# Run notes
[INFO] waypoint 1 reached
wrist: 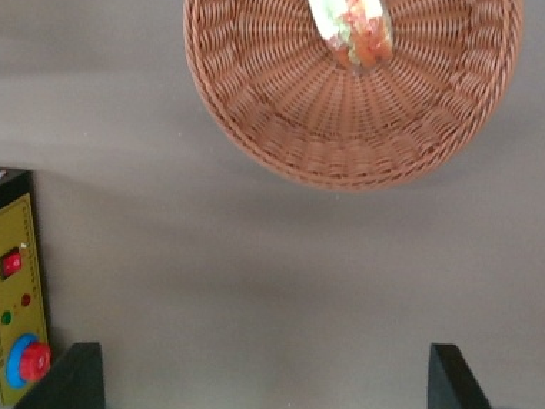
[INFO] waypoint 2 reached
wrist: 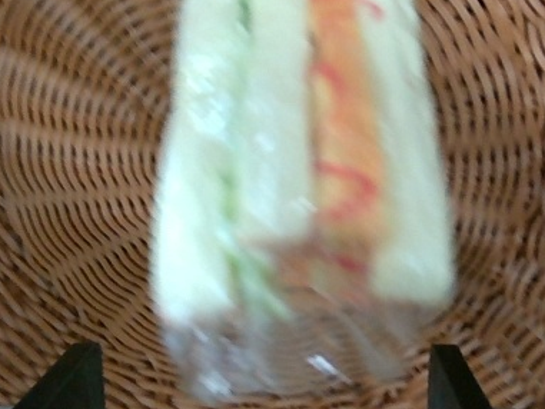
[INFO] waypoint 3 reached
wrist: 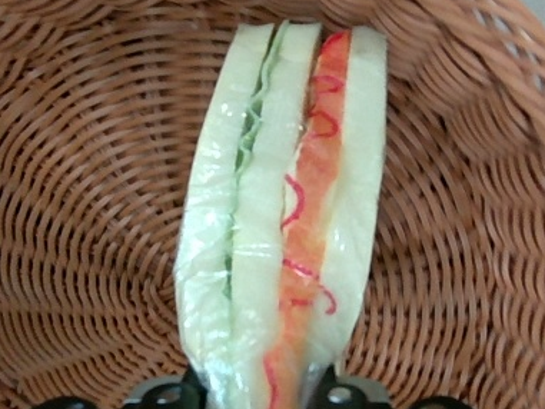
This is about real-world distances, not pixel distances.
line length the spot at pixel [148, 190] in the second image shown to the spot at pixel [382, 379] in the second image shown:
124 millimetres
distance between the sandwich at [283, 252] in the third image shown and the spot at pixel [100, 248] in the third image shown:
115 millimetres
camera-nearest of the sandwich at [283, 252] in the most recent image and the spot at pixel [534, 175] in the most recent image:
the sandwich at [283, 252] in the most recent image
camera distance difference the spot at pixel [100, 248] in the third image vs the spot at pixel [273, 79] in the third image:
70 millimetres
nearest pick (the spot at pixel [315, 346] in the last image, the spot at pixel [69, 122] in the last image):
the spot at pixel [315, 346] in the last image
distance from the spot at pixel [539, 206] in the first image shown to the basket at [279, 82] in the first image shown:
293 millimetres
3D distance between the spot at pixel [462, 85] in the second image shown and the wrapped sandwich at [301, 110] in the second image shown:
93 millimetres
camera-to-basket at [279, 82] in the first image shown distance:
538 millimetres
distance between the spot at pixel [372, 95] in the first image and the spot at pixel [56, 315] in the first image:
461 millimetres
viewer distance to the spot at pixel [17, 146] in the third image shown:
218 millimetres
